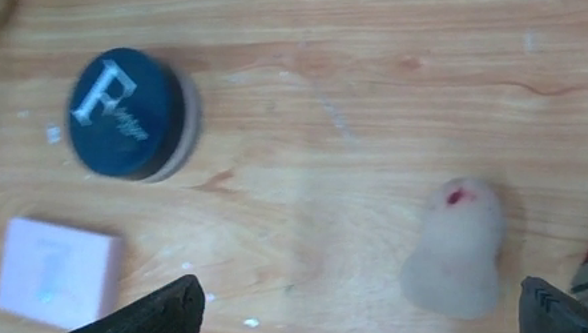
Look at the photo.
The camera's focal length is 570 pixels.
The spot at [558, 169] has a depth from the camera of 217 millimetres.
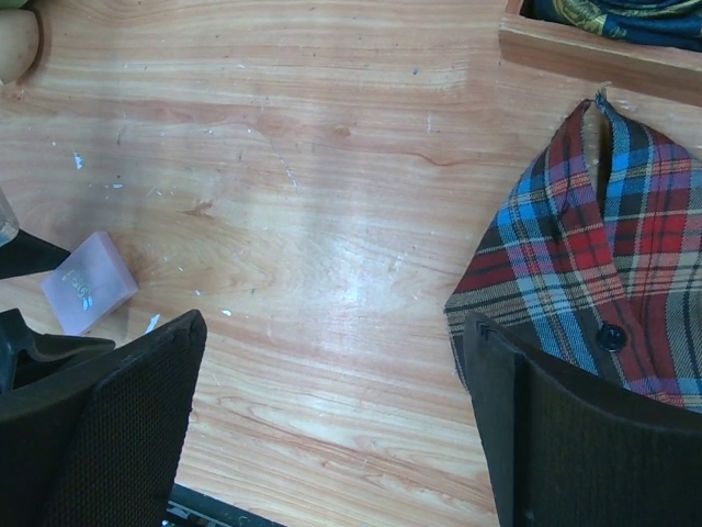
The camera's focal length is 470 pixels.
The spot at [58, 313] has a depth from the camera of 356 millimetres.
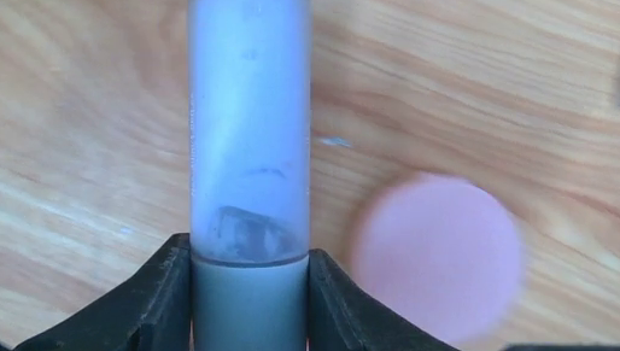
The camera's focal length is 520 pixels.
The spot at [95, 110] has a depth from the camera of 176 millimetres.
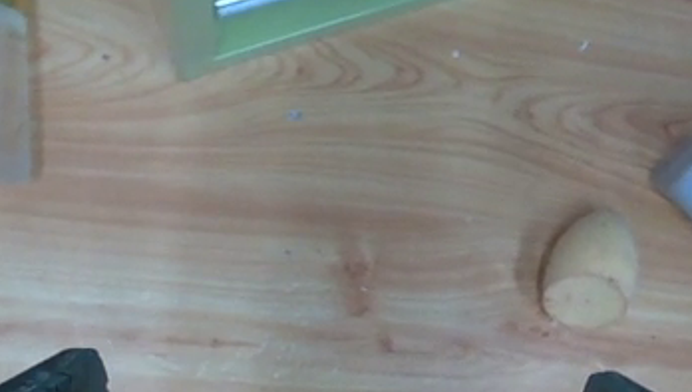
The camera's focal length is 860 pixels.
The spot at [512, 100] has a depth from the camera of 413 millimetres.
